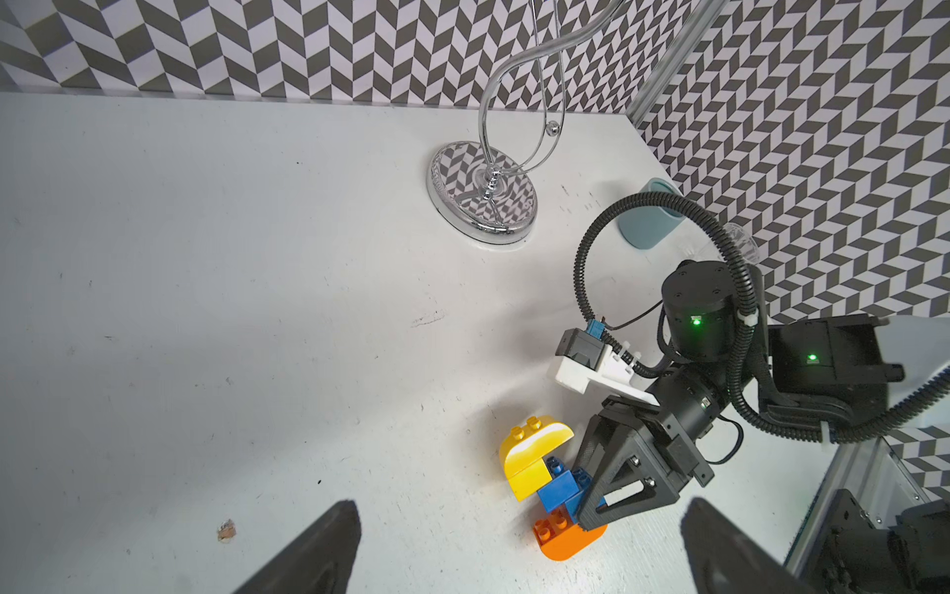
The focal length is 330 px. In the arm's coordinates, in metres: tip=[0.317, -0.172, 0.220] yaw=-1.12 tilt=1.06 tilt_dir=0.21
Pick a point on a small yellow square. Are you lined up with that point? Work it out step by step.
Small yellow square: pixel (532, 477)
Going straight down, the gripper lands at: (397, 520)
Offset right in the picture ≈ 0.095 m
Offset up in the picture ≈ 0.029 m
Picture right, in the arm's axes = (cos(yaw), sin(yaw)) = (cos(-1.12), sin(-1.12)) = (0.436, -0.900)
Picture up, in the arm's axes = (-sin(yaw), cos(yaw)) = (0.900, 0.436)
Move = offset right × picture right + offset up × picture up = 0.095 × (0.436, -0.900) + 0.029 × (0.900, 0.436) = (0.068, -0.073) m
Goal = tip + move = (0.317, -0.172) + (0.068, -0.073) = (0.385, -0.245) m
Length of the move = √(0.068² + (-0.073)²) = 0.100 m
Lined up (within 0.02 m)? 0.100 ≥ 0.02, so no
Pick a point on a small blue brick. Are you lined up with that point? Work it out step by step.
Small blue brick: pixel (559, 489)
Going straight down, the gripper lands at: (397, 520)
Offset right in the picture ≈ 0.116 m
Offset up in the picture ≈ 0.020 m
Picture right, in the arm's axes = (cos(yaw), sin(yaw)) = (cos(-1.12), sin(-1.12)) = (0.436, -0.900)
Picture up, in the arm's axes = (-sin(yaw), cos(yaw)) = (0.900, 0.436)
Move = offset right × picture right + offset up × picture up = 0.116 × (0.436, -0.900) + 0.020 × (0.900, 0.436) = (0.069, -0.096) m
Goal = tip + move = (0.317, -0.172) + (0.069, -0.096) = (0.386, -0.268) m
Length of the move = √(0.069² + (-0.096)²) = 0.118 m
Lined up (within 0.02 m)? 0.118 ≥ 0.02, so no
